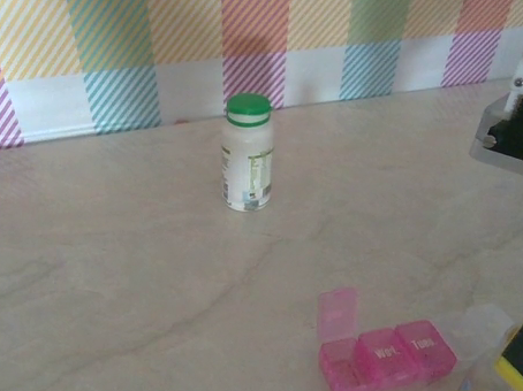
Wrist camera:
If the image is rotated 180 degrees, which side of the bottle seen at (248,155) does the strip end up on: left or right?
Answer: left
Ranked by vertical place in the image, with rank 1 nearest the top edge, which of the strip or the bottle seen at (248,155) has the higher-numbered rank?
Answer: the strip
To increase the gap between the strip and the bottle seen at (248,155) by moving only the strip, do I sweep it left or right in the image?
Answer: right
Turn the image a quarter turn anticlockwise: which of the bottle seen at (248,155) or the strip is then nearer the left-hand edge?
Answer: the bottle
